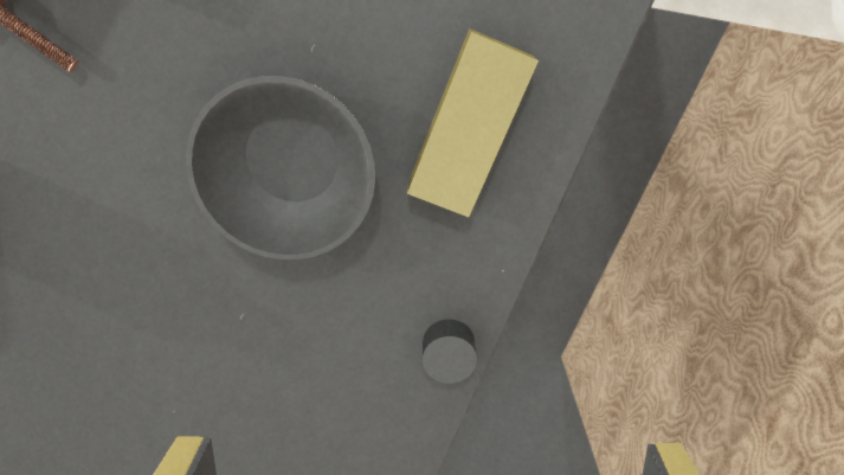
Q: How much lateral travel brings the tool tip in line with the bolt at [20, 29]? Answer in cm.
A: Approximately 20.5 cm to the left.
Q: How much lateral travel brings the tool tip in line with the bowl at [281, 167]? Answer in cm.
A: Approximately 8.5 cm to the left.
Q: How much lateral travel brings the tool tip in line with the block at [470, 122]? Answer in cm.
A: Approximately 1.9 cm to the right.
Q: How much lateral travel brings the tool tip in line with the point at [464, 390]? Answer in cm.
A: Approximately 2.0 cm to the right.
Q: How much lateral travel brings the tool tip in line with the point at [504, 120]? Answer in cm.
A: Approximately 3.6 cm to the right.
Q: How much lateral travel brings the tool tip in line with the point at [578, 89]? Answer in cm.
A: Approximately 7.7 cm to the right.
